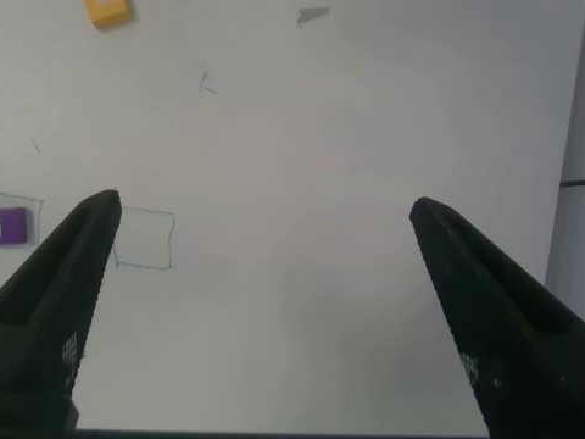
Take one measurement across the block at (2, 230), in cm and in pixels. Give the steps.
Actual size ≈ 2.8 cm
Opposite edges: (2, 209), (3, 244)
Size in pixels = √((3 − 2)² + (244 − 209)²) = 35 px
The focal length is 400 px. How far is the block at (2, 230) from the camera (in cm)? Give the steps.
Depth = focal length × actual size / size in pixels = 400 × 2.8 / 35 = 32.0 cm
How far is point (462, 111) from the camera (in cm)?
34.1
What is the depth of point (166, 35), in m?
0.322
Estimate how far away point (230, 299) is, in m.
0.341
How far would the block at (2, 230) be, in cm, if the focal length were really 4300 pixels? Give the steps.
Depth = focal length × actual size / size in pixels = 4300 × 2.8 / 35 = 344.0 cm
